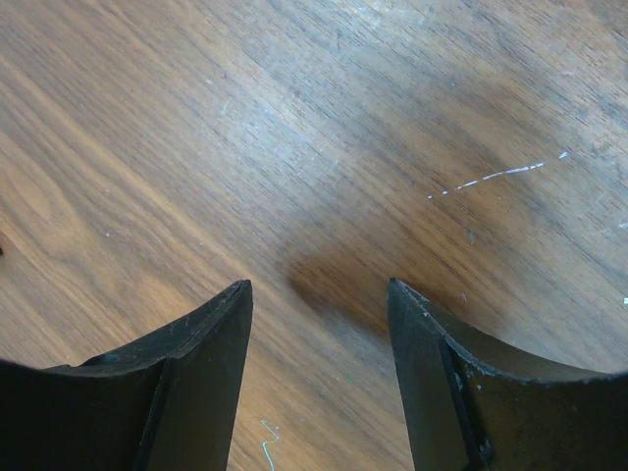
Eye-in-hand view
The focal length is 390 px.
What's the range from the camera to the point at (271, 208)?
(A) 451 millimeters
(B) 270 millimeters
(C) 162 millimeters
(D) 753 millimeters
(C) 162 millimeters
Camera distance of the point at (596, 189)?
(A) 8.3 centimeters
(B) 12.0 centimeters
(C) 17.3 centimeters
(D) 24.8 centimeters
(B) 12.0 centimeters
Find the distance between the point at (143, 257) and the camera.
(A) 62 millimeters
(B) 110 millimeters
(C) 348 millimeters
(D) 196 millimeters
(D) 196 millimeters
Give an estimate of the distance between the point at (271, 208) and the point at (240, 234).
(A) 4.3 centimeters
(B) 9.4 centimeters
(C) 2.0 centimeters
(C) 2.0 centimeters
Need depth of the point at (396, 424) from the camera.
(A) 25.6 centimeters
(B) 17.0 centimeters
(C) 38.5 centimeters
(B) 17.0 centimeters
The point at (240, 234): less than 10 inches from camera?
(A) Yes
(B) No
(A) Yes
